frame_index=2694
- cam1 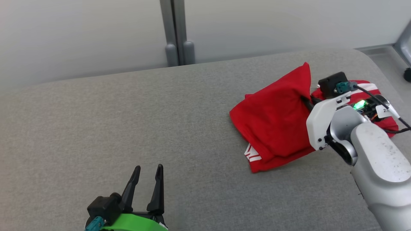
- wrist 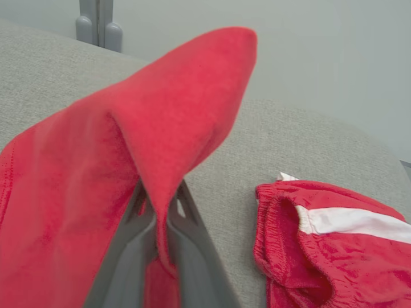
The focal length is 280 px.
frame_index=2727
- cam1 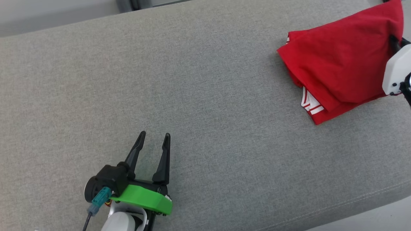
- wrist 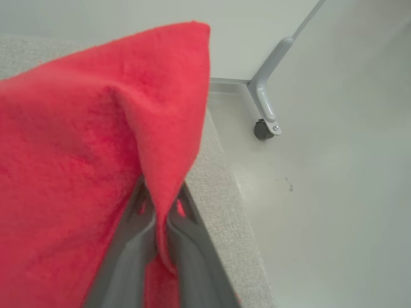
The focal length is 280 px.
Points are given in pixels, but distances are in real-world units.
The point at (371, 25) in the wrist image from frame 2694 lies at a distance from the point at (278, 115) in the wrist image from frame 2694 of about 0.363 meters.
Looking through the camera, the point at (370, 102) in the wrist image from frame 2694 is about 0.747 meters away.
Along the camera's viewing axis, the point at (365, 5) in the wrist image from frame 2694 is 0.574 meters out.
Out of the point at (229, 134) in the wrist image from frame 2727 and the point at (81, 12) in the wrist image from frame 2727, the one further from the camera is the point at (229, 134) in the wrist image from frame 2727.
